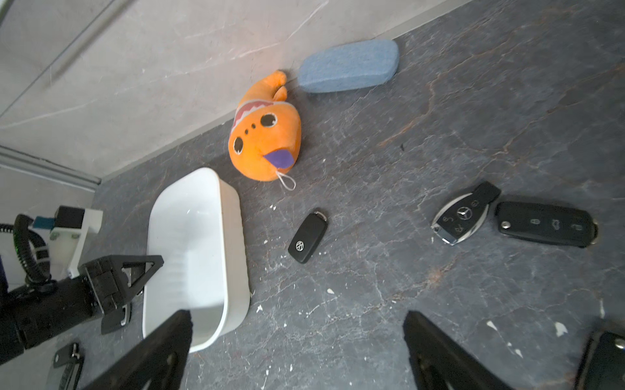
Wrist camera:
(1) Is the long black key seen at column 544, row 223 closer to the image's right edge than to its left edge?
Solution: Yes
(2) Would turning the camera to the left make the silver-edged key seen at column 462, row 218 drift toward the edge of the frame?
Solution: Yes
